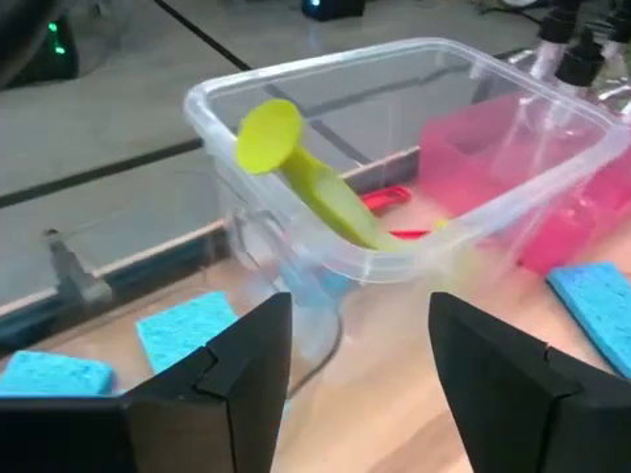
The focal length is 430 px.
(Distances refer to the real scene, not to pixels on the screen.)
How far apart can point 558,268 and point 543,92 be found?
154 mm

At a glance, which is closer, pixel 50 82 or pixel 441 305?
pixel 441 305

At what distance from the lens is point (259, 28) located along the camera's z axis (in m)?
3.136

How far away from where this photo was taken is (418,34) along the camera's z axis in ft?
10.808

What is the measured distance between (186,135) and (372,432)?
1.992 metres

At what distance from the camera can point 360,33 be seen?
3226 mm

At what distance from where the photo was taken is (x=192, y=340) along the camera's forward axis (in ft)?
0.962

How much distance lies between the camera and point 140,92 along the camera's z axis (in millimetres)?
2322

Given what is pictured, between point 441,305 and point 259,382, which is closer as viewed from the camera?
point 259,382

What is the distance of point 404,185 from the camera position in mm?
452

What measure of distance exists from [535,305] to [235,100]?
29.2 cm

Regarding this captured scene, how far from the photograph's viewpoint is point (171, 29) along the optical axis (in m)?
2.994

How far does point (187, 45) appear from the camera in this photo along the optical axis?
282.1 cm

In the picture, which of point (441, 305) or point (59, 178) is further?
point (59, 178)

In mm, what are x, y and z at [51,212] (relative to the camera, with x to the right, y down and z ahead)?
(-985, -91, 1605)

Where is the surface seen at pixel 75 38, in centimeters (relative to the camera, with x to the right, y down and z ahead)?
(-153.0, -126.3, 273.8)

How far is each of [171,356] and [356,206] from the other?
0.172 m
